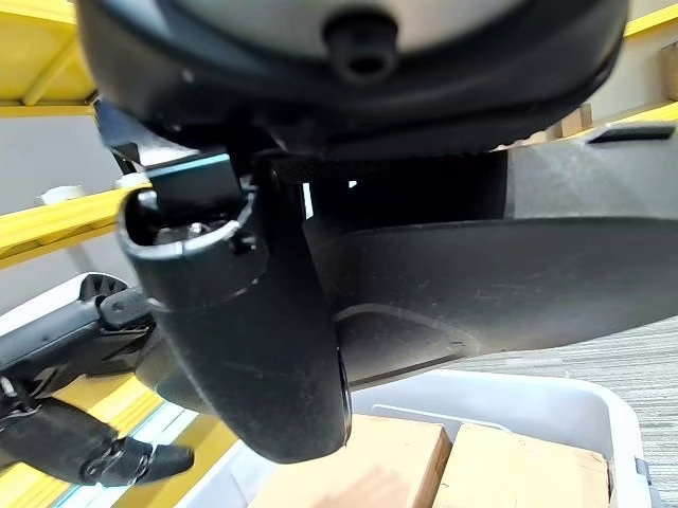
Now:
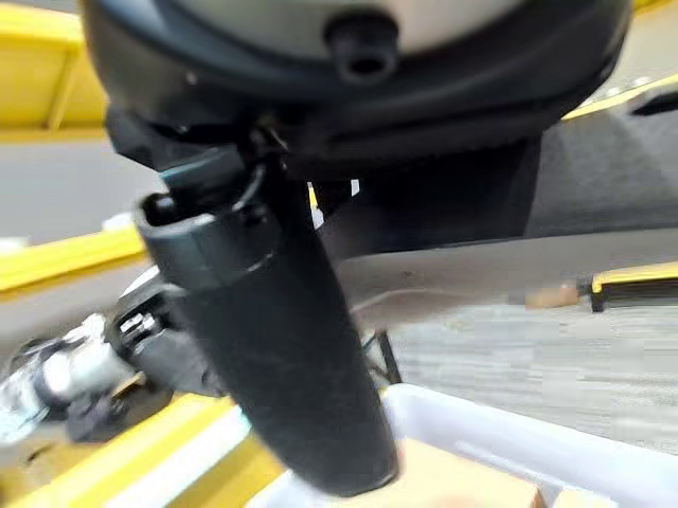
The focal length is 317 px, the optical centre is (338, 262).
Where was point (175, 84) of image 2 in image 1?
on the gripper
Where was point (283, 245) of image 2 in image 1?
on the gripper
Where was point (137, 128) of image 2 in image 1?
on the gripper
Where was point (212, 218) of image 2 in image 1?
moved
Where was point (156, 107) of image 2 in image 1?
on the gripper
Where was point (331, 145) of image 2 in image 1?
on the gripper
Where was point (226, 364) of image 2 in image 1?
on the gripper
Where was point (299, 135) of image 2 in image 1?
on the gripper
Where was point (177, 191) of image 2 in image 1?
on the gripper
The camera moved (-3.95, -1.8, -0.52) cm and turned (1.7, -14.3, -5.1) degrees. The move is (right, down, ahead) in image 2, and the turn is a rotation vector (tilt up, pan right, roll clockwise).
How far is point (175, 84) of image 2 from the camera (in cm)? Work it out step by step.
Match in image 1: it moves with the camera, so can't triangulate
Depth ≈ 5.4 cm
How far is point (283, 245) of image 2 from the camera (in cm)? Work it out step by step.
Match in image 1: it moves with the camera, so can't triangulate
Depth ≈ 7.3 cm
